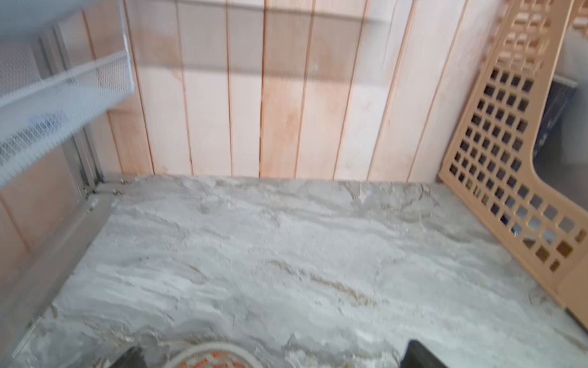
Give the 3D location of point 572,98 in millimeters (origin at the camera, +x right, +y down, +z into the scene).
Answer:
(310, -89, 339)

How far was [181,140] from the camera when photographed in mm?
426

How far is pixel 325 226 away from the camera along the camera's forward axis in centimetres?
38.0

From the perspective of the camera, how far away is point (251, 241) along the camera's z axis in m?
0.340

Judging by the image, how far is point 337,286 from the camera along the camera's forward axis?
0.301 metres

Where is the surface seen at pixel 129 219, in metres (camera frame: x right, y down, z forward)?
(-0.215, 0.044, 0.346)

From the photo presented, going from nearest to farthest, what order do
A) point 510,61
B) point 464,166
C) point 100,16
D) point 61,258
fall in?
1. point 61,258
2. point 100,16
3. point 510,61
4. point 464,166

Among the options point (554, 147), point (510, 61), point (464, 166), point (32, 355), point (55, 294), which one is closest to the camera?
point (32, 355)

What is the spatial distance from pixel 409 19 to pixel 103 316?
19.61 inches

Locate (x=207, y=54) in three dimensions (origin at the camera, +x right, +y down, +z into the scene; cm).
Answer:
(-12.1, -16.6, 38.2)

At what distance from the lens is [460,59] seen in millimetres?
452

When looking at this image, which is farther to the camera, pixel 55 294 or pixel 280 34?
pixel 280 34

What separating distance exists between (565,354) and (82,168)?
0.600 metres

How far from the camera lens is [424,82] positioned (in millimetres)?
458

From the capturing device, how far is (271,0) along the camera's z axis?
1.207 feet

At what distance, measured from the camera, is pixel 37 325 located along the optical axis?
0.224 m

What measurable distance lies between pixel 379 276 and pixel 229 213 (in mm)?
204

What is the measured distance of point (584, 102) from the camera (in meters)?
0.330

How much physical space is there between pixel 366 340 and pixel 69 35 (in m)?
0.480

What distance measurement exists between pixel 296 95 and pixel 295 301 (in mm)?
279

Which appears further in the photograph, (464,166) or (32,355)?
(464,166)

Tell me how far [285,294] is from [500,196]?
0.330 metres

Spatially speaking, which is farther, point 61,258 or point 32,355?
point 61,258
